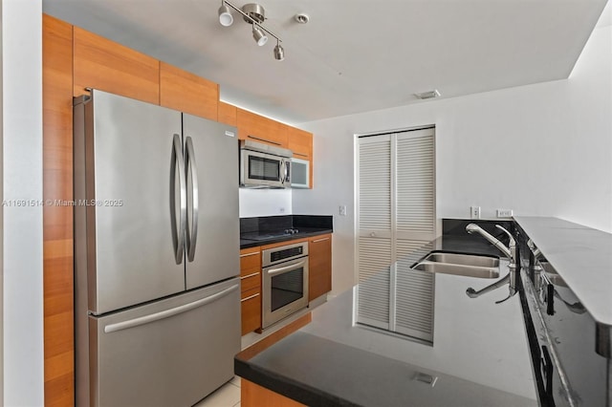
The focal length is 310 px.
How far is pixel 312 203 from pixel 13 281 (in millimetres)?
3048

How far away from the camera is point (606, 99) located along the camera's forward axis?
2426mm

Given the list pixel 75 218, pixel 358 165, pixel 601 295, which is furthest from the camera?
pixel 358 165

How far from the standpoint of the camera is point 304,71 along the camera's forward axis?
96.0 inches

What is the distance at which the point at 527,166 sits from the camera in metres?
2.75

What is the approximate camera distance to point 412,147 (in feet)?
11.1

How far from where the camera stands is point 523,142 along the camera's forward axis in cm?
277

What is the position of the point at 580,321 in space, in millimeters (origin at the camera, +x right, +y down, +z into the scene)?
(419, 180, 469)

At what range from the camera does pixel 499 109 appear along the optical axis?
2.87 meters

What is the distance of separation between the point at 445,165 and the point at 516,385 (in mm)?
2842

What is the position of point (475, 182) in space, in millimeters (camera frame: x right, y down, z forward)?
(1640, -199, 2975)

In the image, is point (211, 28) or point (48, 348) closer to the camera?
point (48, 348)

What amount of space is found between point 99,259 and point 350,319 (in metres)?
1.21

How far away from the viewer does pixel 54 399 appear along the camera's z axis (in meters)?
1.43

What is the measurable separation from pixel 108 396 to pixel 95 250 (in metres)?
0.70

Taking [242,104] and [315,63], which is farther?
[242,104]

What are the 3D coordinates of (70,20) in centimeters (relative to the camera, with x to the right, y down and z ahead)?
(-134, -104, 175)

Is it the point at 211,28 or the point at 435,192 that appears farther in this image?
the point at 435,192

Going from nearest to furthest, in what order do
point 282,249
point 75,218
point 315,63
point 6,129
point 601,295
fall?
point 601,295 < point 6,129 < point 75,218 < point 315,63 < point 282,249

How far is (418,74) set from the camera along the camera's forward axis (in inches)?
99.3

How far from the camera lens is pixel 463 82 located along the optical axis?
270 centimetres

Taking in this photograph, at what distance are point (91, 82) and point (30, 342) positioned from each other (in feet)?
4.10

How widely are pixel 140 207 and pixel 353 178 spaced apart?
2.60 metres
